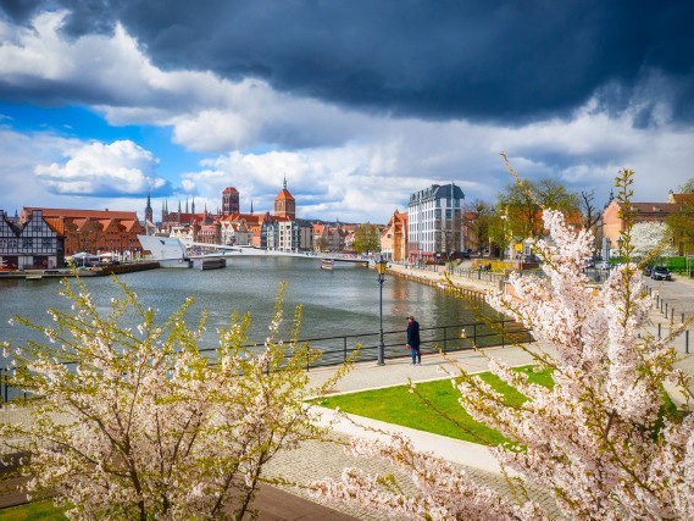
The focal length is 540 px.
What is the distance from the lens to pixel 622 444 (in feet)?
12.0

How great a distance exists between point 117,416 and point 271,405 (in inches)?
68.7

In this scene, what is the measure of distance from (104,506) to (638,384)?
17.5 feet

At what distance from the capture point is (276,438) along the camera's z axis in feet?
19.4

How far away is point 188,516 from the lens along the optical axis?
5.49 m

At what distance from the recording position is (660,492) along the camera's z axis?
10.4ft

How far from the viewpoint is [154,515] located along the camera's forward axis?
588 cm

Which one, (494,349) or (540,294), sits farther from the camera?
(494,349)

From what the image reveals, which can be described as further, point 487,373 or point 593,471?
point 487,373

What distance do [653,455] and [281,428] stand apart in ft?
11.1

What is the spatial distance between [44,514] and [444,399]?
10.2m

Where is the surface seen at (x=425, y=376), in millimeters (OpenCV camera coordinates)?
(2745, 4073, 18955)

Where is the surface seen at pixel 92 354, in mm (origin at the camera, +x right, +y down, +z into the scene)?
(-2928, 1082, 6249)

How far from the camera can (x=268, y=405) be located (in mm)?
5696

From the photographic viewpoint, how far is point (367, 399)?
15.9m

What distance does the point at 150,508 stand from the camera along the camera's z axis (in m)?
5.85

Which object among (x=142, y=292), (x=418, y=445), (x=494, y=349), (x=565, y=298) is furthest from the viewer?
(x=142, y=292)

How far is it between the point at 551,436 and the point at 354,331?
38345 mm

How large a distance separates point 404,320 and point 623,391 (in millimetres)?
43388

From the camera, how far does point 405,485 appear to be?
1000 centimetres

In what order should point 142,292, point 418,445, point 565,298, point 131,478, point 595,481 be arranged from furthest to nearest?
point 142,292 → point 418,445 → point 131,478 → point 565,298 → point 595,481

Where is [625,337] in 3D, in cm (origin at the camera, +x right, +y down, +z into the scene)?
(198, 55, 383)
